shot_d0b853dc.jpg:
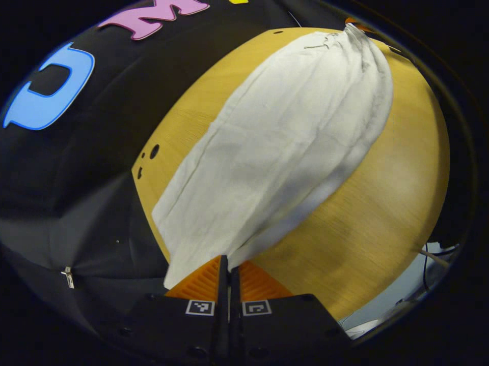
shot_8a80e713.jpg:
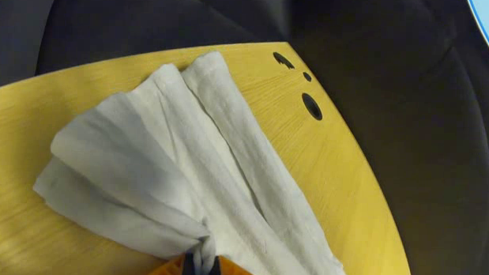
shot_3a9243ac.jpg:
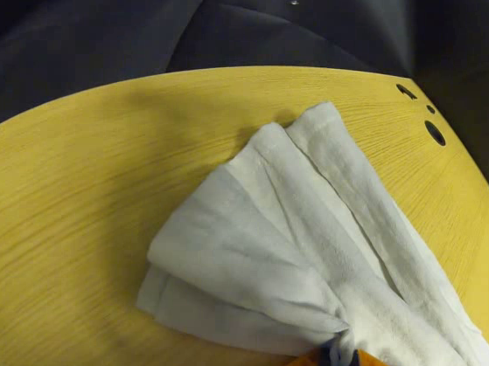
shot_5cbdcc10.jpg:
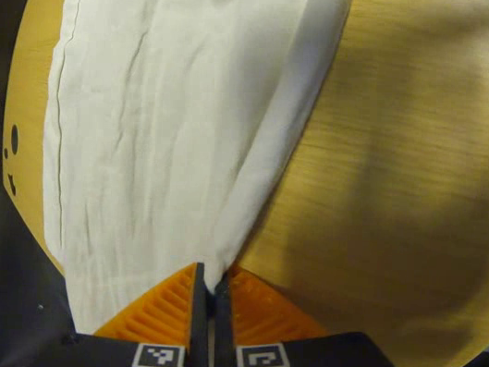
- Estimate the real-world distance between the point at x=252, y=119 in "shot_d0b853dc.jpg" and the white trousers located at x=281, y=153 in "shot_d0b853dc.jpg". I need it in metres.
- Roughly 0.106 meters in a straight line.
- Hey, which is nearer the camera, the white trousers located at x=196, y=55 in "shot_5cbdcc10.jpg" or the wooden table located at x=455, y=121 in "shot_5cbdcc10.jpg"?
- The wooden table is in front.
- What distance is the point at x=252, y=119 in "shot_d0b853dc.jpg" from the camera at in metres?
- 0.264 meters.
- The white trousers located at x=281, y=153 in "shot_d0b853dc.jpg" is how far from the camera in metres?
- 0.203 meters from the camera.
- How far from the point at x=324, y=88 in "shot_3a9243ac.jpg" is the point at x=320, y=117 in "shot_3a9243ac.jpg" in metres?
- The distance is about 0.090 meters.
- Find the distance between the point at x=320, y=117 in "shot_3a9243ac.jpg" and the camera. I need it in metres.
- Close to 0.196 meters.
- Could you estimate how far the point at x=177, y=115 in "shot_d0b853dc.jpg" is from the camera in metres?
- 0.471 meters, roughly.
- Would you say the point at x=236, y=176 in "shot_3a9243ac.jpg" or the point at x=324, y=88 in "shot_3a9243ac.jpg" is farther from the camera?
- the point at x=324, y=88 in "shot_3a9243ac.jpg"
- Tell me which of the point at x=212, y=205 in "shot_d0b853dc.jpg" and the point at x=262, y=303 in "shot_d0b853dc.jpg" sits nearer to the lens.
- I'd say the point at x=262, y=303 in "shot_d0b853dc.jpg".
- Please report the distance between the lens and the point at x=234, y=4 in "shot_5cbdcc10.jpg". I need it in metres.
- Maybe 0.113 meters.
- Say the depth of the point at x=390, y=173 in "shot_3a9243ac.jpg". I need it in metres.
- About 0.237 meters from the camera.
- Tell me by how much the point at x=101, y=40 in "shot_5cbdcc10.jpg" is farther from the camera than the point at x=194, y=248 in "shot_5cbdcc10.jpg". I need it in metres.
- The point at x=101, y=40 in "shot_5cbdcc10.jpg" is 0.027 meters farther back.
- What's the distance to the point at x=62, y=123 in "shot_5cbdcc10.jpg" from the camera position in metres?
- 0.240 meters.
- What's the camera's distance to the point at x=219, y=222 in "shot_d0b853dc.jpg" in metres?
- Close to 0.224 meters.
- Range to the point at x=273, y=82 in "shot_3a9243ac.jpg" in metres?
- About 0.226 meters.
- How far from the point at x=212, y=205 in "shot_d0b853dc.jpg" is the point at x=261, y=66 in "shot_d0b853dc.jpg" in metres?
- Around 0.380 meters, point to point.
